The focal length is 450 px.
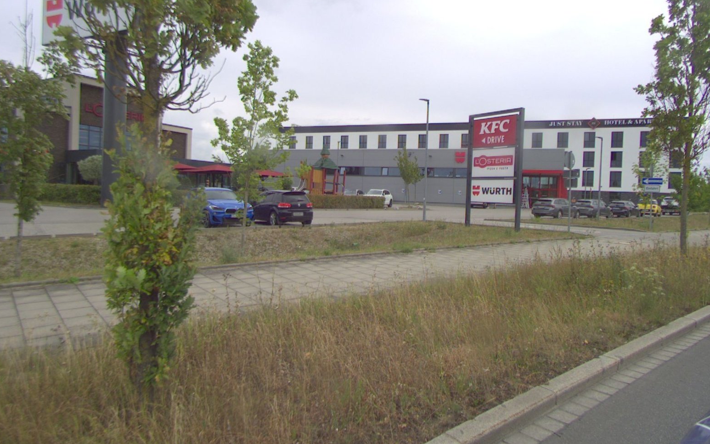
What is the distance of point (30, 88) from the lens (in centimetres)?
3795

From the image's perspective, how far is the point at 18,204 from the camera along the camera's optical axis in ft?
89.3

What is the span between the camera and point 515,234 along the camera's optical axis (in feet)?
48.1

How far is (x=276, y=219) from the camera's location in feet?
60.1

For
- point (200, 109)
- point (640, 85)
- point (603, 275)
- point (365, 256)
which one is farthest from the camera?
point (640, 85)

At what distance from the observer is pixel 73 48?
2981 mm

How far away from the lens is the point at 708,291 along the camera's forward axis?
6.53 metres

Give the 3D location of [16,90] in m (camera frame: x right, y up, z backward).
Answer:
(-30.06, 11.25, -39.17)

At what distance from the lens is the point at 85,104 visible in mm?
35762

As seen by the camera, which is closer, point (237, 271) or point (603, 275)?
point (237, 271)

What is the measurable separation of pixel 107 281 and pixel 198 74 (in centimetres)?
441

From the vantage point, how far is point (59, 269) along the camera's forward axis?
11.8 meters

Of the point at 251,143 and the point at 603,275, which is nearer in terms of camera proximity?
the point at 603,275

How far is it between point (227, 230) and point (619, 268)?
1258cm

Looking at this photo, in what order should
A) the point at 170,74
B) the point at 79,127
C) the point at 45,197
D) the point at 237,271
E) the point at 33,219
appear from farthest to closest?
the point at 79,127
the point at 45,197
the point at 33,219
the point at 237,271
the point at 170,74

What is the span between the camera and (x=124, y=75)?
2.84 m

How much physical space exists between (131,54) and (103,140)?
26.9 m

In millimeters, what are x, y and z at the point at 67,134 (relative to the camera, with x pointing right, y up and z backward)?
(-22535, 6597, -34734)

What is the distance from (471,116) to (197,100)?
16393 millimetres

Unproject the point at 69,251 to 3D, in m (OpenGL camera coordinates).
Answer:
(-7.98, -0.78, -12.54)

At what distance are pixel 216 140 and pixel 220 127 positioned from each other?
29.8 inches

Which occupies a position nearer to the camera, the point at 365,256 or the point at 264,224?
the point at 365,256

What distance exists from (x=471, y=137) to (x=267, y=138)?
9285mm
